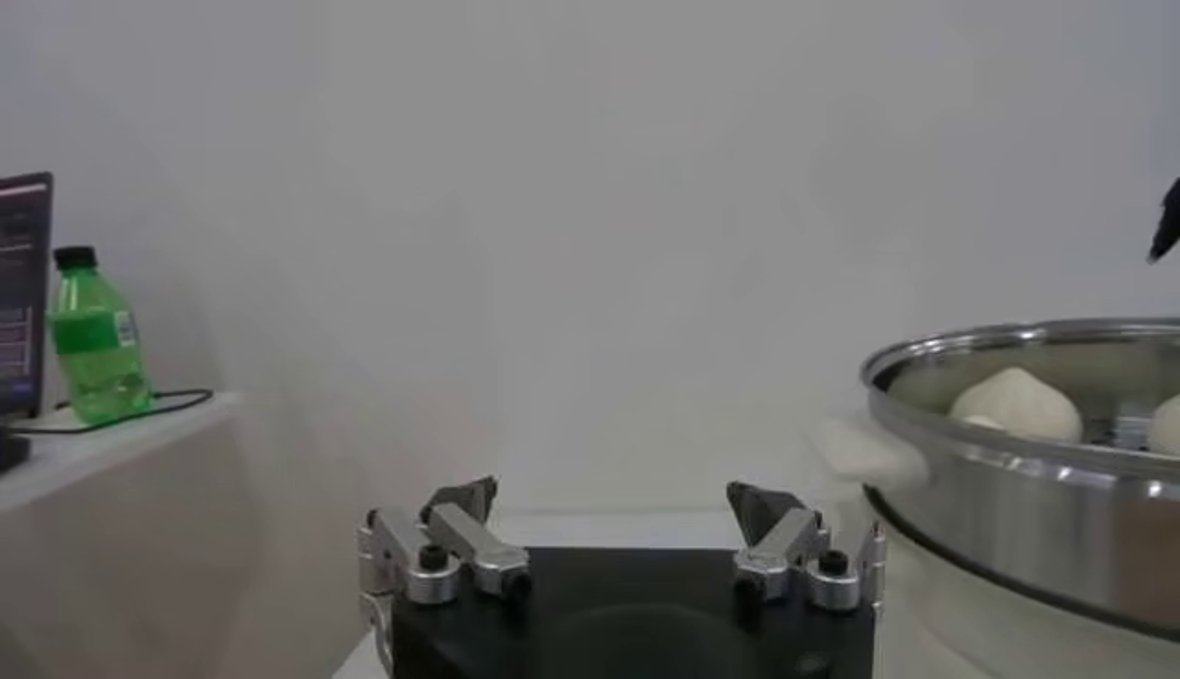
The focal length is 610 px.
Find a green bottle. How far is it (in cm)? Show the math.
Pixel: (91, 342)
Endpoints: (72, 246), (116, 418)
Span in the image = sqrt((116 - 72)^2 + (418 - 246)^2) = 178 px
Actual span: about 16.7 cm
Depth = focal length * actual span / span in the image = 610 * 16.7 / 178 = 57.2 cm
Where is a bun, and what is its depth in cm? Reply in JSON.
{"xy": [1014, 403], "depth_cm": 39.7}
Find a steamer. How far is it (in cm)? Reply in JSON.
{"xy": [1033, 499], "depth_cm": 25.3}
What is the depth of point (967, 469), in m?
0.275
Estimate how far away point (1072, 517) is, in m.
0.243
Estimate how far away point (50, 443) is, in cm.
52.6
